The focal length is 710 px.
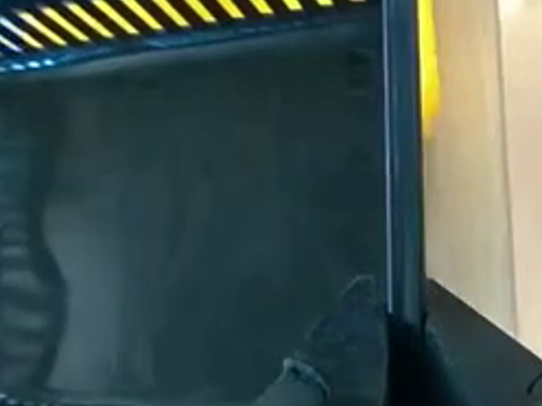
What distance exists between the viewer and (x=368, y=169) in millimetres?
164

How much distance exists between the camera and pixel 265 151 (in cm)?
17.7

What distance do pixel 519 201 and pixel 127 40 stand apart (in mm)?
281

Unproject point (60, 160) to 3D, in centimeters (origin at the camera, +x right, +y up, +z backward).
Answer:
(-5.8, 1.2, -20.4)

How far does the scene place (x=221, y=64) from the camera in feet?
0.610

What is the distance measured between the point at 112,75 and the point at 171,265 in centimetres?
5.7

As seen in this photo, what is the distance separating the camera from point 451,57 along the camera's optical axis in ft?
0.917

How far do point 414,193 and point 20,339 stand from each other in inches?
5.60

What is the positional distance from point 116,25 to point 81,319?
0.078m

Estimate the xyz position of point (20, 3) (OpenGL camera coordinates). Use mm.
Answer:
(-63, 51, -186)

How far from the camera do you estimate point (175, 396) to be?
0.582 feet

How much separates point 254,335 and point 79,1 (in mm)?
94

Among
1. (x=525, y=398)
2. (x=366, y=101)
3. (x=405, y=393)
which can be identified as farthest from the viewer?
(x=366, y=101)

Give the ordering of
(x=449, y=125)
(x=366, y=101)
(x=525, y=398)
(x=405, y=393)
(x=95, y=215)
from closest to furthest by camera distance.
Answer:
(x=525, y=398), (x=405, y=393), (x=366, y=101), (x=95, y=215), (x=449, y=125)

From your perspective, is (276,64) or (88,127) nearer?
(276,64)

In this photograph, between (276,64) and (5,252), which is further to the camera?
(5,252)

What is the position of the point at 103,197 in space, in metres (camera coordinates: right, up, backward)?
(-0.044, 0.002, -0.196)

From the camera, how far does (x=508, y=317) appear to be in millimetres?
250

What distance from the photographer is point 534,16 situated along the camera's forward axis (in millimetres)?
421

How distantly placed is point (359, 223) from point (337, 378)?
0.306 ft

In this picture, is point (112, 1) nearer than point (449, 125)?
Yes

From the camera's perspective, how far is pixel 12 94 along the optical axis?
0.214 meters

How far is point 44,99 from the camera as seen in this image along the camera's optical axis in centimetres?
20.9
